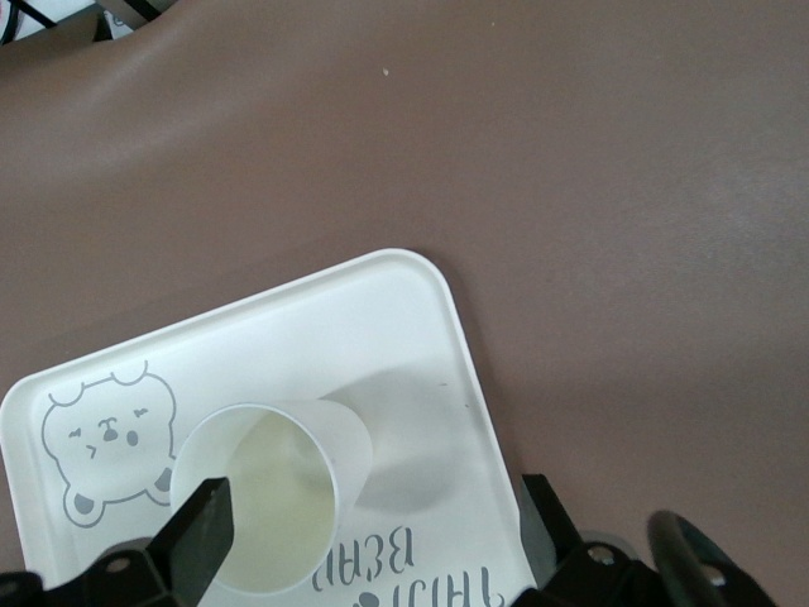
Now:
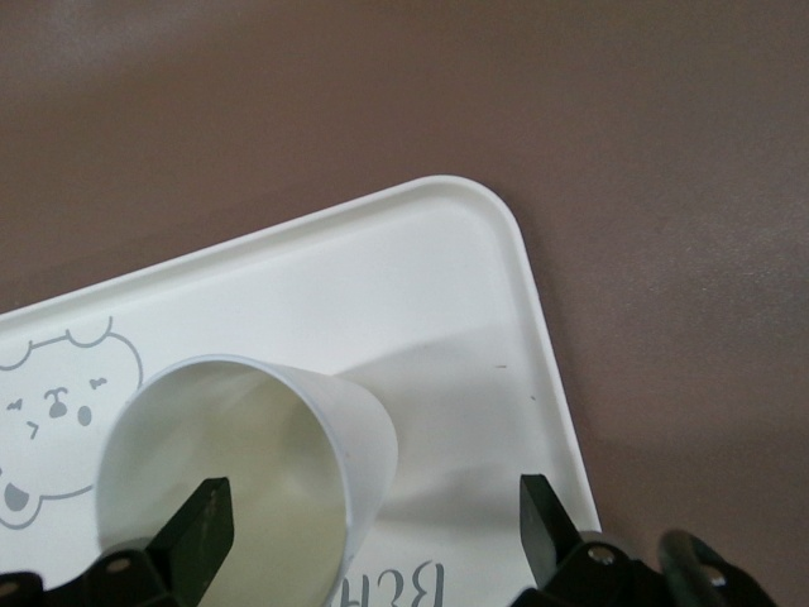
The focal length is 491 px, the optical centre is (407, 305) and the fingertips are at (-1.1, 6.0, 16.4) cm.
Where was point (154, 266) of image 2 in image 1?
[177, 323]
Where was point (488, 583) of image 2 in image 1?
[443, 539]
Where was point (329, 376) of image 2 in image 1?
[317, 399]
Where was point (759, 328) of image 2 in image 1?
[619, 347]
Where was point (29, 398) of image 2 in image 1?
[86, 427]
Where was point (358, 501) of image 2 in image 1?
[342, 489]
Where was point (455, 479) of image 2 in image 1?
[415, 467]
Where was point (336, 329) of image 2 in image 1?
[321, 362]
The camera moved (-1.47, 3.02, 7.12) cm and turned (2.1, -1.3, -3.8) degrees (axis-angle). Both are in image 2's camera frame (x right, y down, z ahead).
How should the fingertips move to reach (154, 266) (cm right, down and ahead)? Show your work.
Match in image 1: (177, 323)
Lens distortion: small
With the camera's turn undone = (177, 323) rotated by (-2.1, 1.3, 3.8) degrees = (189, 326)
Shift in y = 326 - 266 = 60 px
Pixels from centre = 326 - 305 = 21 px
Depth = (focal length · move down - pixels from centre · move ahead) / shift = (491 · 3.02 - 21 · 7.12) / 60 = (1482.82 - 149.52) / 60 = 1333.3 / 60 = 22.2 cm
Right of the camera = (x - centre x) · depth / focal length = (154 - 407) · 22.2 / 491 = -11.4 cm
Down from the camera = (y - centre y) · depth / focal length = (266 - 305) · 22.2 / 491 = -1.8 cm
Offset = (right, down, depth) - fingertips = (-11.4, -1.8, 22.2) - (-1.1, 6.0, 16.4) = (-10.3, -7.8, 5.8) cm
Between the fingers? no
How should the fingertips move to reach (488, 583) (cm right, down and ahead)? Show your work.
Match in image 1: (443, 539)
Lens distortion: small
With the camera's turn undone = (443, 539) rotated by (-2.1, 1.3, 3.8) degrees = (438, 564)
Shift in x = 438 - 488 = -50 px
Pixels from centre = 438 - 407 = 31 px
Depth = (focal length · move right - pixels from centre · move ahead) / shift = (491 · (-1.47) - 31 · 7.12) / (-50) = (-721.77 - 220.72) / (-50) = -942.49 / (-50) = 18.8 cm
Right of the camera = (x - centre x) · depth / focal length = (488 - 407) · 18.8 / 491 = 3.1 cm
Down from the camera = (y - centre y) · depth / focal length = (583 - 305) · 18.8 / 491 = 10.6 cm
Offset = (right, down, depth) - fingertips = (3.1, 10.6, 18.8) - (-1.1, 6.0, 16.4) = (4.2, 4.6, 2.4) cm
Between the fingers? no
